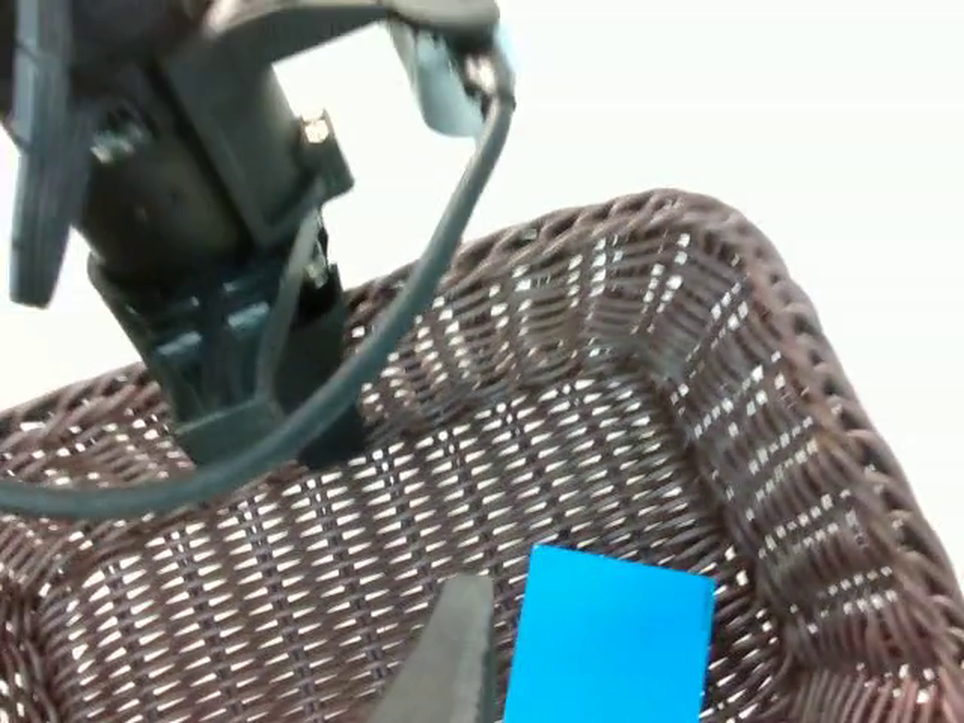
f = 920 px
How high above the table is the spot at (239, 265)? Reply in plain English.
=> The spot at (239, 265) is 21.0 cm above the table.
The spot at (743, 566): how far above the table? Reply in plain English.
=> The spot at (743, 566) is 4.7 cm above the table.
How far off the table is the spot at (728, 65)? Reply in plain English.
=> Relative to the table, the height of the spot at (728, 65) is 0.0 cm.
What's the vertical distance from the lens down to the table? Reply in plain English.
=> The camera is 42.2 cm above the table.
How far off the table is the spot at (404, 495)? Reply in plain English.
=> The spot at (404, 495) is 3.5 cm above the table.
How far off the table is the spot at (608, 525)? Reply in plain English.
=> Measured up from the table, the spot at (608, 525) is at 3.9 cm.
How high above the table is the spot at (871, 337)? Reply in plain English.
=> Measured up from the table, the spot at (871, 337) is at 0.0 cm.
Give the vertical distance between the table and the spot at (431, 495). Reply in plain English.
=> The spot at (431, 495) is 3.5 cm above the table.
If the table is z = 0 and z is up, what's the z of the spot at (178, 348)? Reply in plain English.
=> The spot at (178, 348) is 20.7 cm above the table.
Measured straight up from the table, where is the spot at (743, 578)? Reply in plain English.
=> Relative to the table, the height of the spot at (743, 578) is 4.5 cm.
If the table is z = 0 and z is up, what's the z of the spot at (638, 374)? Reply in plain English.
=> Relative to the table, the height of the spot at (638, 374) is 5.3 cm.
